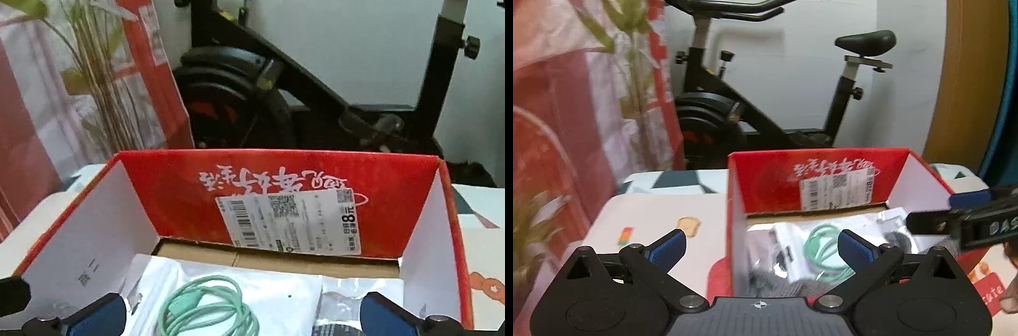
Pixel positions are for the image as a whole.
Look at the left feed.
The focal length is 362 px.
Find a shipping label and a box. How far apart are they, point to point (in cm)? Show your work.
Shipping label: at (289, 223), depth: about 33.3 cm
Box: at (275, 187), depth: about 31.5 cm
Offset in the image plane: about 3.6 cm
Depth offset = 33.3 - 31.5 = 1.8 cm
Distance = sqrt(offset in the image plane^2 + depth offset^2) = sqrt(3.6^2 + 1.8^2) = 4.0 cm
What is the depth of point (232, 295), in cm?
29.0
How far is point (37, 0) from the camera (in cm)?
46.2
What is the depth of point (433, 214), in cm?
24.5
